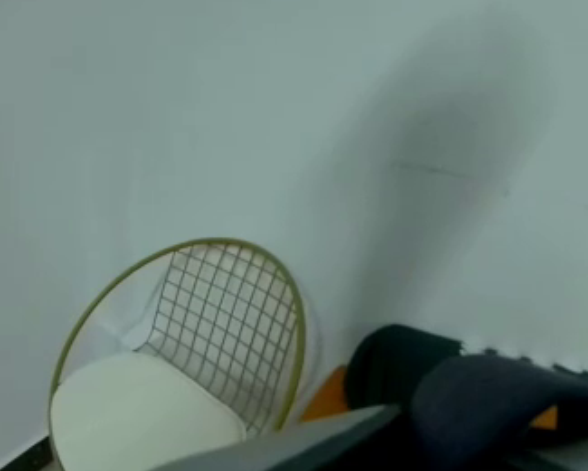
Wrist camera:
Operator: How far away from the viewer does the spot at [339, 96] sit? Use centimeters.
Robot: 45.9 centimeters.
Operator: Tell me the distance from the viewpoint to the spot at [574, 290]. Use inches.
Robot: 11.2 inches.
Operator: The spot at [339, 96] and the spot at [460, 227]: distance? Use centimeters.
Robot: 30.5 centimeters.
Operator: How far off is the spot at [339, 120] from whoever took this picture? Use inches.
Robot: 18.3 inches.
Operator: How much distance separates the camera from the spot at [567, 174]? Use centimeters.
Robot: 28.4 centimeters.
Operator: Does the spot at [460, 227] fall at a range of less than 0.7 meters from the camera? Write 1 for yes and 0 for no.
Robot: 1
